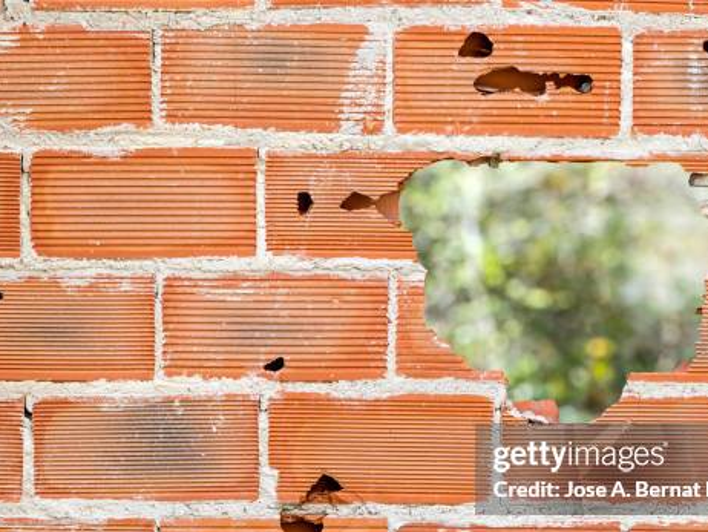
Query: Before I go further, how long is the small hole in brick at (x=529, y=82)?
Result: 0.13 meters
